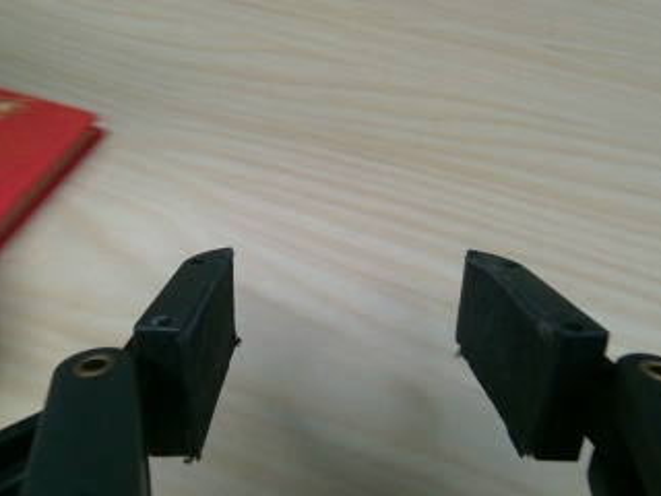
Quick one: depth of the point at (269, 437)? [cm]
The point at (269, 437) is at a depth of 11.1 cm.
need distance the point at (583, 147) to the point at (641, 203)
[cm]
A string stretched from the point at (583, 147) to the point at (641, 203) would measure 3.0 cm.
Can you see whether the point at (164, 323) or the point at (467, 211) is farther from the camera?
Of the pair the point at (164, 323) and the point at (467, 211), the one farther out is the point at (467, 211).
